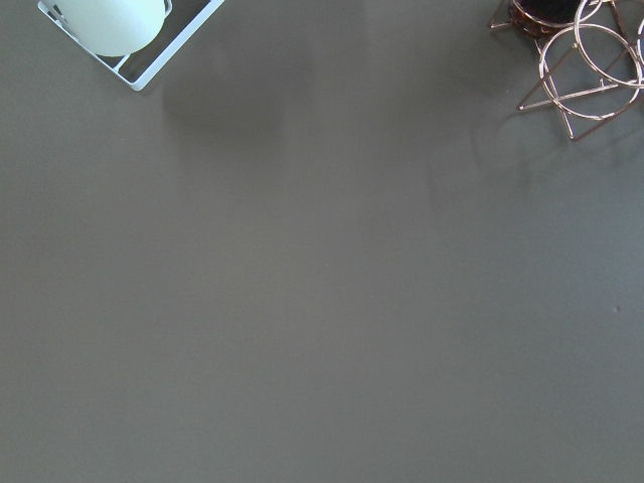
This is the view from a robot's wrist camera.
The distance from the camera to the point at [624, 349] is 0.420m.
The image puts the point at [113, 15] at a depth of 0.343m.
The point at [558, 229] appears at a camera distance of 0.435m.
The distance between the camera and the point at [559, 268] comes out to 0.430m.
The camera is separated from the point at [497, 260] by 0.431m.
In this image, the depth of the point at [415, 202] is roughly 0.439m.
